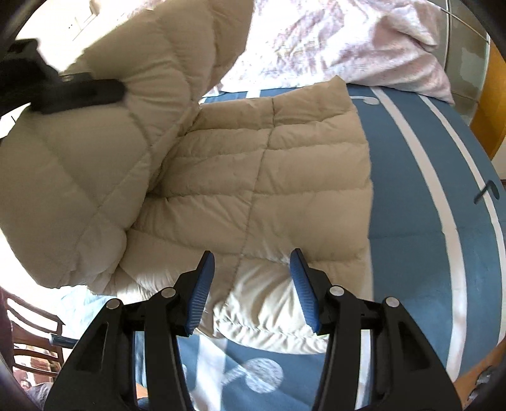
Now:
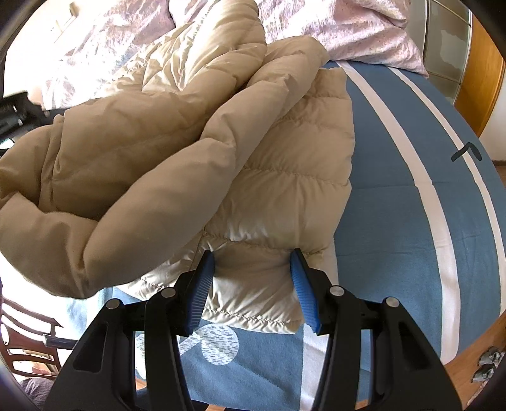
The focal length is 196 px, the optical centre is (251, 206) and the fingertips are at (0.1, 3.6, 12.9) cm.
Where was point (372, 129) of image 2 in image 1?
[402, 162]
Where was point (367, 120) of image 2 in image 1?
[398, 151]
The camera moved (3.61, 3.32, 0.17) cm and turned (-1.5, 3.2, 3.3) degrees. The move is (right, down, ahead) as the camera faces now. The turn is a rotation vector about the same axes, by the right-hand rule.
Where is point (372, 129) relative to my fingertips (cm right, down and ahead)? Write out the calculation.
Same point in image 1: (402, 162)
Lens distortion: too large to triangulate
Depth ≈ 19.3 cm
Right of the camera ≈ 14.9 cm
Down from the camera ≈ -9.5 cm
Offset = (right, down, depth) − fingertips = (14.9, -9.5, 19.3) − (0.1, 3.6, 12.9) = (14.8, -13.1, 6.4) cm
Between the fingers? no
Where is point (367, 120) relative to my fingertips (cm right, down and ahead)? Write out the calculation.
Same point in image 1: (398, 151)
Lens distortion: too large to triangulate
Depth ≈ 20.2 cm
Right of the camera ≈ 15.0 cm
Down from the camera ≈ -11.1 cm
Offset = (right, down, depth) − fingertips = (15.0, -11.1, 20.2) − (0.1, 3.6, 12.9) = (14.9, -14.7, 7.3) cm
Between the fingers? no
